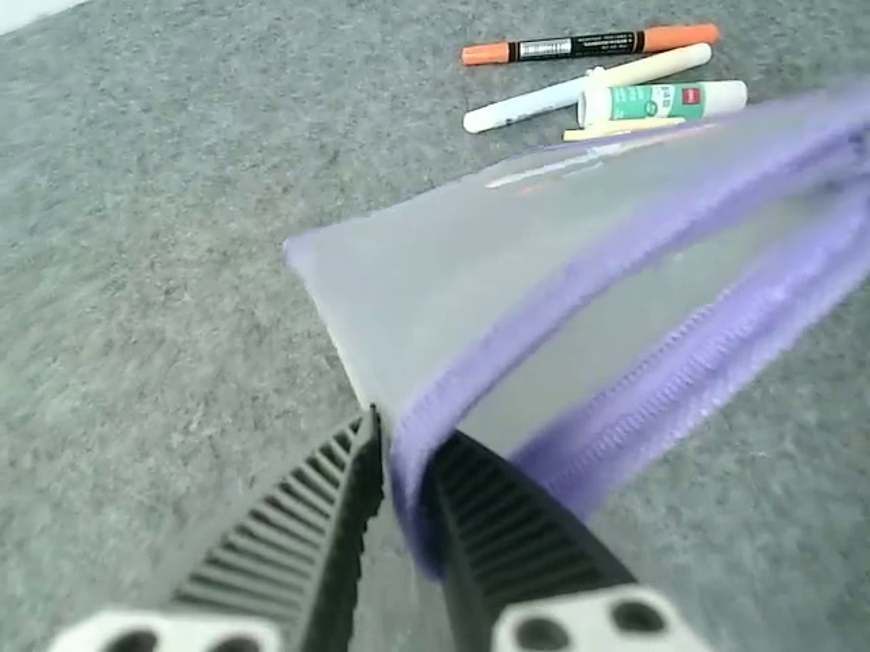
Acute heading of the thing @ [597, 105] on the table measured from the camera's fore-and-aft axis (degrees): 85
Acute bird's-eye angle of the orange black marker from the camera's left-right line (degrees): 3
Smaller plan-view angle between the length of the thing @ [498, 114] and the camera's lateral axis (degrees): 19
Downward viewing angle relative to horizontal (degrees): 67
